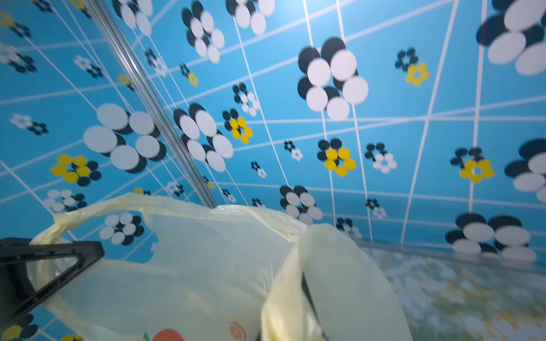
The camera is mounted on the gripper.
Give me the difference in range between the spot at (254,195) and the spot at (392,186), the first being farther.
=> 10.6 inches
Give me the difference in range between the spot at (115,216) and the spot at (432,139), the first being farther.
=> 8.2 inches
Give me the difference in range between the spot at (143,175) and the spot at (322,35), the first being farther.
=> 11.4 inches
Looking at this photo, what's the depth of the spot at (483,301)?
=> 15.7 inches
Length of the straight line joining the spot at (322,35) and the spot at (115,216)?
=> 31.1 inches
